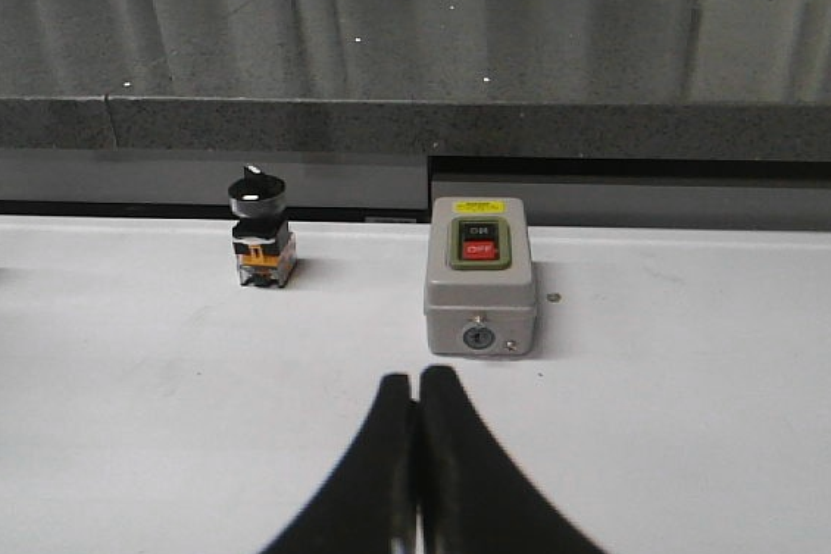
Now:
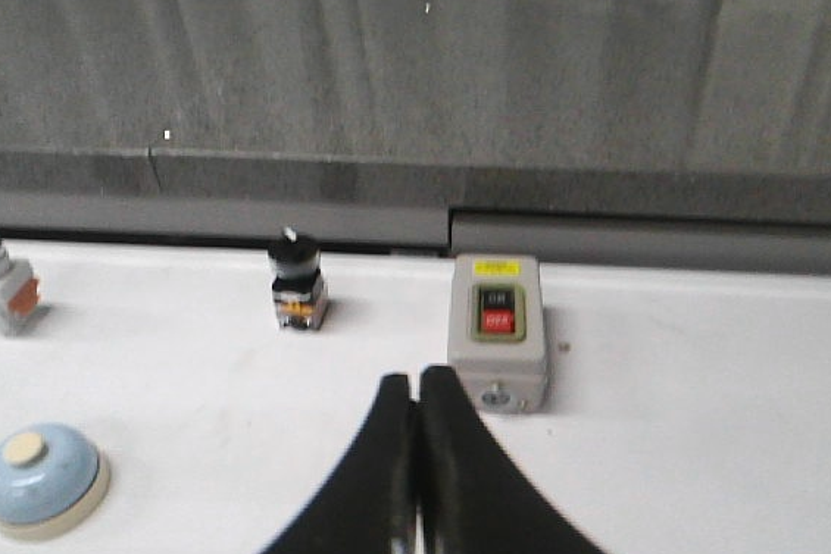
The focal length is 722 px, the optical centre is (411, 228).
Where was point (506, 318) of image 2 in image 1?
[489, 248]
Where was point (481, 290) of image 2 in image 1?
[462, 224]
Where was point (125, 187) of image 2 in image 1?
[79, 142]
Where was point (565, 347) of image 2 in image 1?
[555, 297]
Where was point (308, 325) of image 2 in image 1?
[272, 281]
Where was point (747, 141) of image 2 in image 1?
[741, 83]
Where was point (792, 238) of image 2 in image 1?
[794, 186]
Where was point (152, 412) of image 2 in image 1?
[92, 363]
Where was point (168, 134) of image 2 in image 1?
[128, 84]
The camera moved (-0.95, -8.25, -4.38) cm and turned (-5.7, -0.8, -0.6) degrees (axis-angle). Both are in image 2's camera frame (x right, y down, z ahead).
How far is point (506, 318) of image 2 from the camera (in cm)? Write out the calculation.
Same point in image 1: (489, 248)
Lens distortion: small
With the camera's turn undone = (489, 248) rotated by (5.7, 0.8, 0.6) degrees = (500, 177)
Disparity in y = 177 - 318 = -141 px
Pixels from centre = 177 - 228 = -51 px
Depth = (focal length · move down - pixels from centre · move ahead) / disparity = (722 · (-8.25) - (-51) · (-4.38)) / (-141) = (-5956.5 - 223.38) / (-141) = -6179.88 / (-141) = 43.8 cm
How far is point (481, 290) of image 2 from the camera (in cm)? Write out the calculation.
Same point in image 1: (462, 224)
Lens distortion: small
With the camera's turn undone = (462, 224) rotated by (5.7, 0.8, 0.6) degrees = (473, 152)
Disparity in y = 152 - 290 = -138 px
Pixels from centre = 152 - 228 = -76 px
Depth = (focal length · move down - pixels from centre · move ahead) / disparity = (722 · (-8.25) - (-76) · (-4.38)) / (-138) = (-5956.5 - 332.88) / (-138) = -6289.38 / (-138) = 45.6 cm
